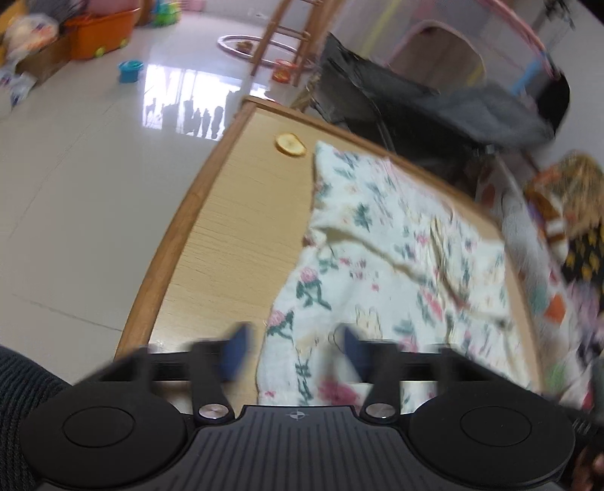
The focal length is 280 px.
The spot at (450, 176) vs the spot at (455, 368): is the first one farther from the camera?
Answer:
yes
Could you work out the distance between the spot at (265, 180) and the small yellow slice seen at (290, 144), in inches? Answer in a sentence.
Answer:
The vector from the spot at (265, 180) to the small yellow slice seen at (290, 144) has a length of 2.7 inches.
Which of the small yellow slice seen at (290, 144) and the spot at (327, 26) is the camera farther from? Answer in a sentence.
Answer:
Checking the small yellow slice seen at (290, 144) against the spot at (327, 26), the farther from the camera turns out to be the spot at (327, 26).
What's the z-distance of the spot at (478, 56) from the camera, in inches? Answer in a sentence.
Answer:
The spot at (478, 56) lies at roughly 31.6 inches from the camera.
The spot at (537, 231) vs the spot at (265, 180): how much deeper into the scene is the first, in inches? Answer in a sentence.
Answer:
The spot at (537, 231) is farther from the camera than the spot at (265, 180) by 21.9 inches.
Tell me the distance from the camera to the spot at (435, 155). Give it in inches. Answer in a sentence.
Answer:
The distance from the camera to the spot at (435, 155) is 28.5 inches.
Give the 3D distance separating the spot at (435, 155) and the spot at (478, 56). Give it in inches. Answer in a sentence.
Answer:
As the crow flies, the spot at (435, 155) to the spot at (478, 56) is 28.2 inches.
